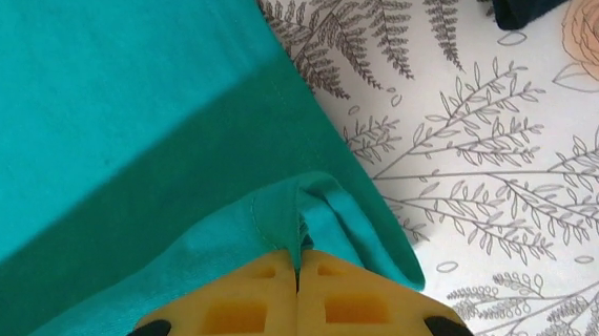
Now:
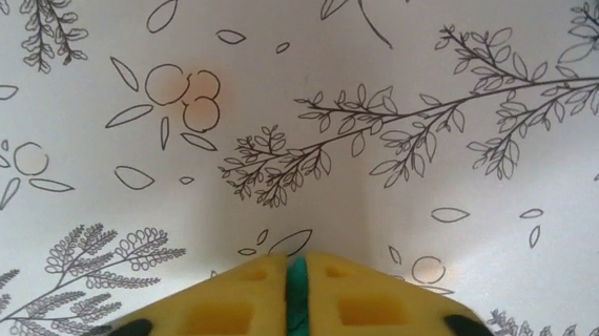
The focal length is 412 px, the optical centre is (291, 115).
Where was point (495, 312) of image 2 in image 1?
out of view
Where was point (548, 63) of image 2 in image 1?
out of view
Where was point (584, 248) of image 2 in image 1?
out of view
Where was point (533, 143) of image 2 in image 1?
out of view
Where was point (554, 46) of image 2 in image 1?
out of view
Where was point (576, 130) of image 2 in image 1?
out of view
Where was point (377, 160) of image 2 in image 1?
out of view
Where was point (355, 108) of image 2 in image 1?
out of view
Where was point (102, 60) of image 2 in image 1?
out of view
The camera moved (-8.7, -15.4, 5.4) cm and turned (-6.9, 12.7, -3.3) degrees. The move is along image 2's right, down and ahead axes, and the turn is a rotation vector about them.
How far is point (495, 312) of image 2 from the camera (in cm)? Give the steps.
Match in image 1: out of view, so can't triangulate
Depth ≈ 9.5 cm
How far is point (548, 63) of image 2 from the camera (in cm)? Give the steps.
Match in image 1: out of view, so can't triangulate
Depth ≈ 8.4 cm
